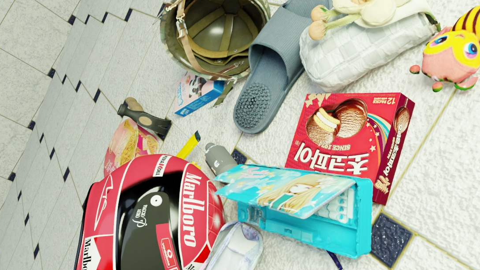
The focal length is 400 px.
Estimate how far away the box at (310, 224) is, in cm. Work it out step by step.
Edge pixels: (215, 193), (371, 214)
Actual size ≈ 20.5 cm
Size in pixels = sqrt((371 - 215)^2 + (214 - 193)^2) = 157 px
Distance from the camera = focal length * actual size / size in pixels = 400 * 20.5 / 157 = 52.2 cm
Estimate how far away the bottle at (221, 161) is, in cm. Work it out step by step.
Edge pixels: (208, 143), (227, 170)
Actual size ≈ 6.2 cm
Size in pixels = sqrt((227 - 208)^2 + (170 - 143)^2) = 33 px
Distance from the camera = focal length * actual size / size in pixels = 400 * 6.2 / 33 = 75.2 cm
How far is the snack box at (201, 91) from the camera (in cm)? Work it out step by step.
Edge pixels: (176, 90), (222, 90)
Actual size ≈ 10.6 cm
Size in pixels = 222 - 176 = 46 px
Distance from the camera = focal length * actual size / size in pixels = 400 * 10.6 / 46 = 92.2 cm
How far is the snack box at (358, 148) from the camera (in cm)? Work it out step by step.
Edge pixels: (405, 96), (372, 201)
Actual size ≈ 15.0 cm
Size in pixels = sqrt((405 - 372)^2 + (201 - 96)^2) = 110 px
Distance from the camera = focal length * actual size / size in pixels = 400 * 15.0 / 110 = 54.5 cm
